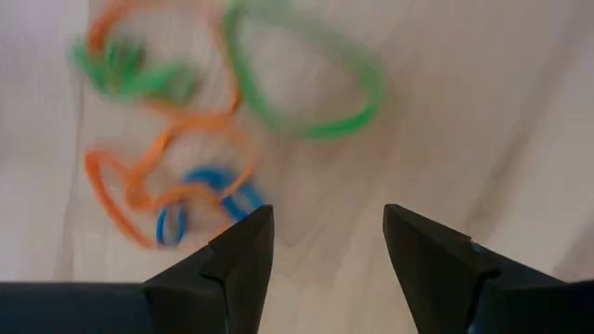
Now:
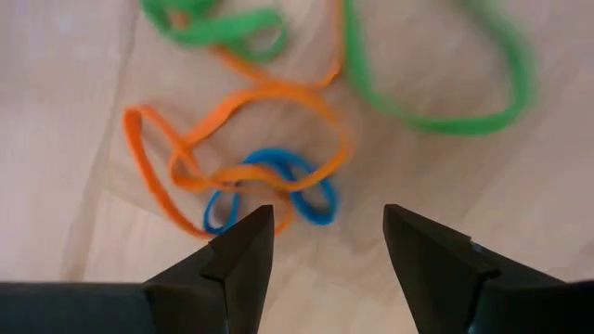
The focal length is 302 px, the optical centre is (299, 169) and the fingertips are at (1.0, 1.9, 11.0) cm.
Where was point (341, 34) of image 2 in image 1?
[235, 72]
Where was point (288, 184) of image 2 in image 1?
[220, 194]
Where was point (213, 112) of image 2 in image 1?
[152, 146]
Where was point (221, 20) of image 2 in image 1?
[146, 74]
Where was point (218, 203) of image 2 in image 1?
[167, 219]
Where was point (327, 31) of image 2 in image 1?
[224, 71]
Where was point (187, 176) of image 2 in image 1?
[139, 201]
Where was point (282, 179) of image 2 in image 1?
[215, 191]
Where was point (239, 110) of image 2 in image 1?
[171, 142]
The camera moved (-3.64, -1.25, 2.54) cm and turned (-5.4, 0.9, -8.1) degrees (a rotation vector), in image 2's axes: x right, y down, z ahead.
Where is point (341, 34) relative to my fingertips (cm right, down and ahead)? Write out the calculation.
In image 1: (235, 72)
Lens distortion: small
With the camera's turn undone = (235, 72) rotated by (5.4, -0.9, 8.1) degrees = (245, 30)
Parallax in x = 245 - 341 = -96 px
Pixels from centre = 245 - 299 = -54 px
Depth = (focal length * move right - pixels from centre * move ahead) / parallax = (302 * (-3.64) - (-54) * 2.54) / (-96) = (-1099.28 - (-137.16)) / (-96) = -962.12 / (-96) = 10.0 cm
Right of the camera = (x - centre x) * depth / focal length = (341 - 299) * 10.0 / 302 = 1.4 cm
Down from the camera = (y - centre y) * depth / focal length = (34 - 169) * 10.0 / 302 = -4.5 cm
From the fingertips = (right, down, depth) - fingertips = (1.4, -4.5, 10.0) - (1.0, 1.9, 11.0) = (0.4, -6.4, -1.0) cm
Between the fingers? no
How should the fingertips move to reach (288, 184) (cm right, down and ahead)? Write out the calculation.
In image 1: (220, 194)
Lens distortion: small
With the camera's turn undone = (220, 194) rotated by (5.4, -0.9, 8.1) degrees = (214, 154)
Parallax in x = 214 - 288 = -74 px
Pixels from centre = 214 - 299 = -85 px
Depth = (focal length * move right - pixels from centre * move ahead) / parallax = (302 * (-3.64) - (-85) * 2.54) / (-74) = (-1099.28 - (-215.9)) / (-74) = -883.38 / (-74) = 11.9 cm
Right of the camera = (x - centre x) * depth / focal length = (288 - 299) * 11.9 / 302 = -0.4 cm
Down from the camera = (y - centre y) * depth / focal length = (184 - 169) * 11.9 / 302 = 0.6 cm
From the fingertips = (right, down, depth) - fingertips = (-0.4, 0.6, 11.9) - (1.0, 1.9, 11.0) = (-1.4, -1.3, 0.9) cm
Between the fingers? maybe
